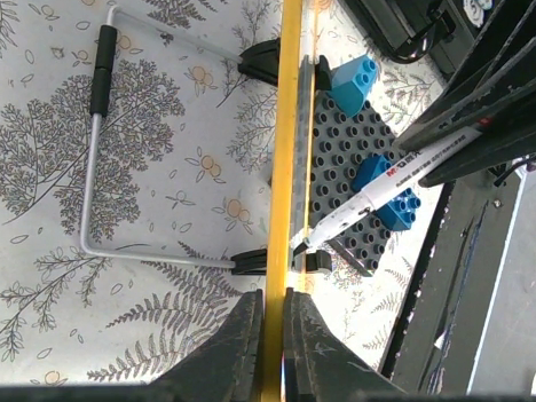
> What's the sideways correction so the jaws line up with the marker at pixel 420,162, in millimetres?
52 to the right
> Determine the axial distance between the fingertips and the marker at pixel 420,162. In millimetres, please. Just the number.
58
